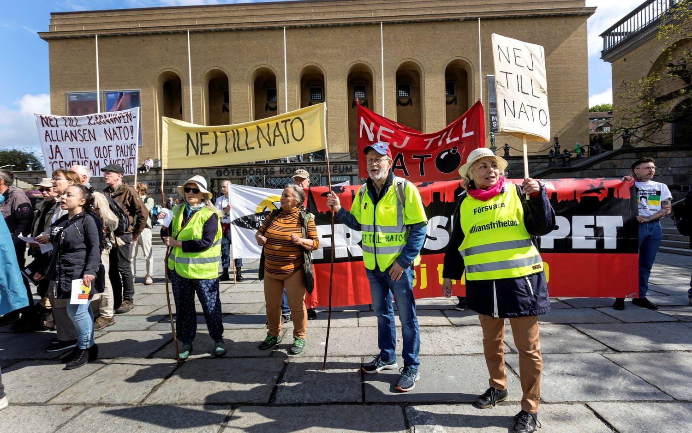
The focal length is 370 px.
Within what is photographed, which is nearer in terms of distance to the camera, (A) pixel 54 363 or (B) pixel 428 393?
(B) pixel 428 393

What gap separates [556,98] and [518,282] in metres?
32.6

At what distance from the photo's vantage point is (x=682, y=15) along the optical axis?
44.4 ft

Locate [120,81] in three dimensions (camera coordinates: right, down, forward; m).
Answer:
(-18.75, -11.24, 30.38)

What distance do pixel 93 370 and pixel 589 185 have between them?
6253 millimetres

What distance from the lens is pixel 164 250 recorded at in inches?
521

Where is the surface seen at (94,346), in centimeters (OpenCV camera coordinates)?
(-255, 132, 371)

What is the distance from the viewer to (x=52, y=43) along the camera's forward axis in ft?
101

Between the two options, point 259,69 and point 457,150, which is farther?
point 259,69

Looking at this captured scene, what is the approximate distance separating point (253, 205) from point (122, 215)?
8.32ft

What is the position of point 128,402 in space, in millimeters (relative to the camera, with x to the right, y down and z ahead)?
(-1711, 1461, 2871)

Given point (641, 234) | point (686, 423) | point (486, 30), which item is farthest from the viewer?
point (486, 30)

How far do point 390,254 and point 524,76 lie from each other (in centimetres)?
188

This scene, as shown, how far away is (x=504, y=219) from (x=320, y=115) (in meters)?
2.57

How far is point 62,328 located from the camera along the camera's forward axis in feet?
13.0

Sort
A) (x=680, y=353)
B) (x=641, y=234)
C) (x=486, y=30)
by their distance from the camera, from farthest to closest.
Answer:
1. (x=486, y=30)
2. (x=641, y=234)
3. (x=680, y=353)

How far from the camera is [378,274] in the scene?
318 cm

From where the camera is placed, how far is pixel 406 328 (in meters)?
3.07

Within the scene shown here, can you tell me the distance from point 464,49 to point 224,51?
767 inches

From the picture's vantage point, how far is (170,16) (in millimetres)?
32094

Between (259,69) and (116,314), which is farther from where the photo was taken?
(259,69)

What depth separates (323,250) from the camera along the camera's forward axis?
17.1 feet

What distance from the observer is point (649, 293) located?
18.8 feet
